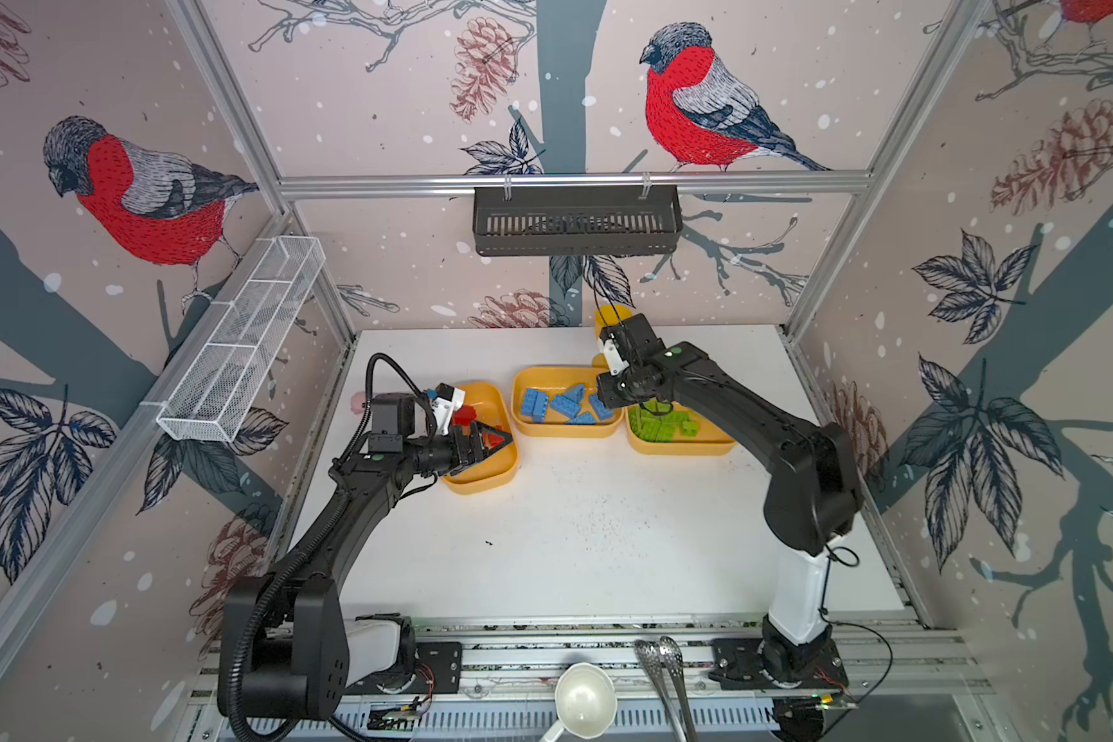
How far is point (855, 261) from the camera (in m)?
1.043
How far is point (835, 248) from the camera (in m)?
1.071
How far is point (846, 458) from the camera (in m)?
0.520
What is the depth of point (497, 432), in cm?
77.0
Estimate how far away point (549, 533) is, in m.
0.894
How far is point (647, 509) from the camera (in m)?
0.925
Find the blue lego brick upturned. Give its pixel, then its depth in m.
(534, 401), 1.068 m
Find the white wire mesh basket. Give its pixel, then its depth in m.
(261, 301), 0.872 m
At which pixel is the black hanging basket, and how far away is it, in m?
(646, 219), 0.979 m
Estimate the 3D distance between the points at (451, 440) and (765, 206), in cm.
84.8
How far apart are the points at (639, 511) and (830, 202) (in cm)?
78.4
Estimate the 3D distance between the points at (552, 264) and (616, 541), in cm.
65.4
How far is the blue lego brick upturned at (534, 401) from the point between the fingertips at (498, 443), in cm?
25.9
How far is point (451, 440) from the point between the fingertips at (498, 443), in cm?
10.4
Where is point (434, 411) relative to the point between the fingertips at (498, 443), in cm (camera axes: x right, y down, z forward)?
-10.4, -6.0, -4.0
